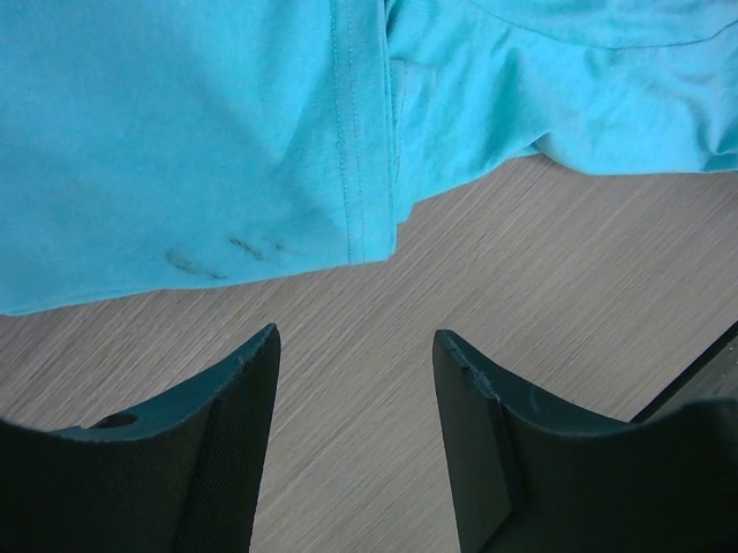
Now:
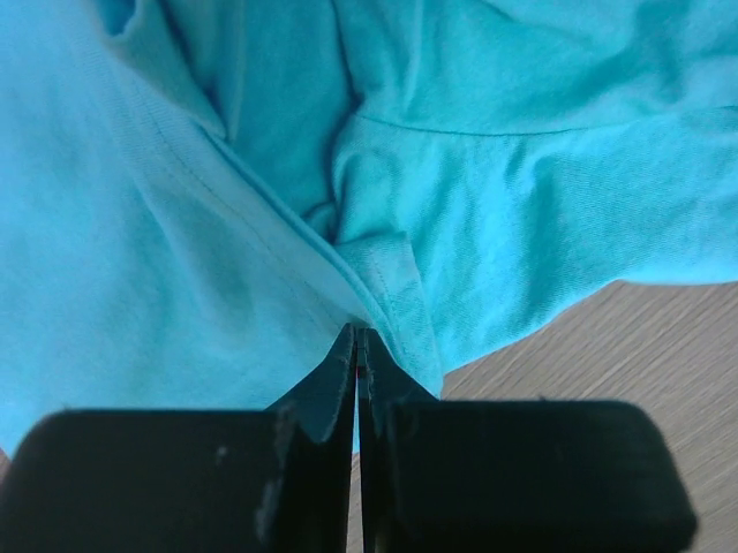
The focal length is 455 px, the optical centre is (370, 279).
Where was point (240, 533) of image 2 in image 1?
on the gripper
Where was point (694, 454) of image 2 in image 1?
[596, 203]
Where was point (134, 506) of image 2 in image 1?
on the gripper
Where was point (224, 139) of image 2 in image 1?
out of view
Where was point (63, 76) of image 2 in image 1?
out of view
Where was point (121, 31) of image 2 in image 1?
out of view
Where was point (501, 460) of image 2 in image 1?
on the gripper
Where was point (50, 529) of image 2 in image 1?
on the gripper
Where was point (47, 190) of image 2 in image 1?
out of view
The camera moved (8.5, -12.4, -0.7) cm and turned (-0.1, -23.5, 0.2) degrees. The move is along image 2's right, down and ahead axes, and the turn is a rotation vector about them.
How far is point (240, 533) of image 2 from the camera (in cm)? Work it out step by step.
In image 1: it moves with the camera, so can't triangulate
Estimated depth ≈ 2.9 cm
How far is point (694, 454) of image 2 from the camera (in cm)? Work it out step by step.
In image 1: (596, 203)
Lens distortion: small
Corrected for the turn = (596, 203) rotated by (0.1, 23.5, -0.2) degrees = (910, 171)
Shift in y = 171 - 454 = -283 px
Pixels from centre = 171 - 279 = -108 px
Depth = (focal length · move down - pixels from centre · move ahead) / shift = (455 · (-12.4) - (-108) · (-0.7)) / (-283) = (-5642 - 75.6) / (-283) = -5717.6 / (-283) = 20.2 cm
